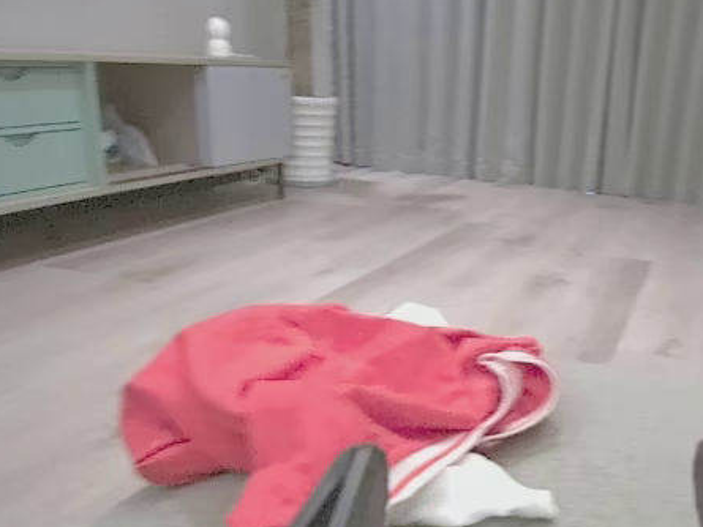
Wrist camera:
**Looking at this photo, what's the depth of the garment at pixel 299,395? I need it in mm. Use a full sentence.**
The z-distance from the camera to the garment at pixel 299,395 is 318 millimeters.

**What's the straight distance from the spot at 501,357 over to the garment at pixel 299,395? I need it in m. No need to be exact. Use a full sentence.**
A straight line from the spot at 501,357 to the garment at pixel 299,395 would be 0.13 meters long.

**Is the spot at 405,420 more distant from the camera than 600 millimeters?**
no

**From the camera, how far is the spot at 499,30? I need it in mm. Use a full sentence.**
The distance from the camera to the spot at 499,30 is 3828 millimeters.

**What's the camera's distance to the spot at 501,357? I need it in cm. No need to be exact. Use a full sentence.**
From the lens, the spot at 501,357 is about 40 centimeters away.

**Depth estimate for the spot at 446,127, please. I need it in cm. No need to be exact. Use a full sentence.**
From the lens, the spot at 446,127 is about 401 centimeters away.

